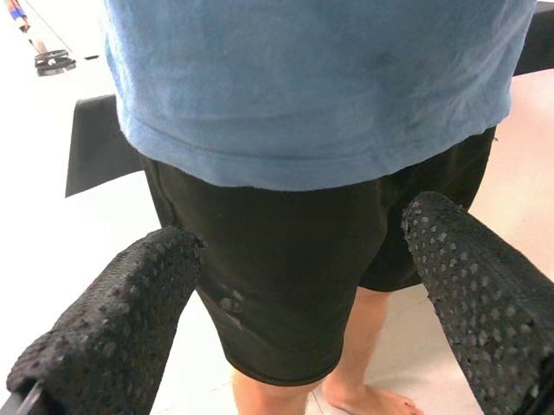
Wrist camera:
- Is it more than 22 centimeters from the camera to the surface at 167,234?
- No
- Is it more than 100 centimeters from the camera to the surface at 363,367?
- No
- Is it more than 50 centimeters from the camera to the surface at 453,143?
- No
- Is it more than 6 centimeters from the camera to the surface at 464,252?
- Yes
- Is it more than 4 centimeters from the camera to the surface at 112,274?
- Yes
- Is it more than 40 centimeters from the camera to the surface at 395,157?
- No
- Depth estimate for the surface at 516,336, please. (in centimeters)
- 6.0 centimeters
